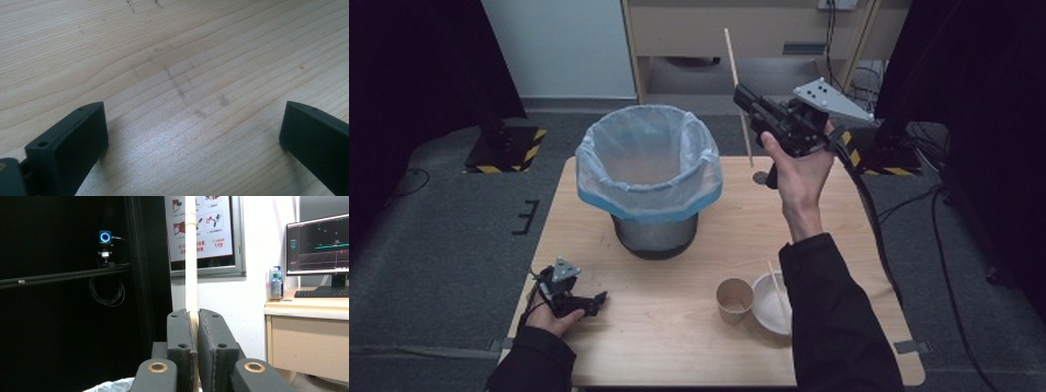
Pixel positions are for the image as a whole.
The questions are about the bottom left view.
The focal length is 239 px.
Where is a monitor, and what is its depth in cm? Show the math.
Location: (343, 238)
Edge pixels: (344, 214), (347, 271)
Apparent size = √((347 − 344)² + (271 − 214)²) = 57 px
Actual size ≈ 33.1 cm
Depth = focal length × actual size ÷ apparent size = 239 × 33.1 ÷ 57 = 138.8 cm
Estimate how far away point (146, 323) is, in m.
1.600
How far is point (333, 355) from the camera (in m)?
1.236
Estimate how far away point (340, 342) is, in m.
1.198
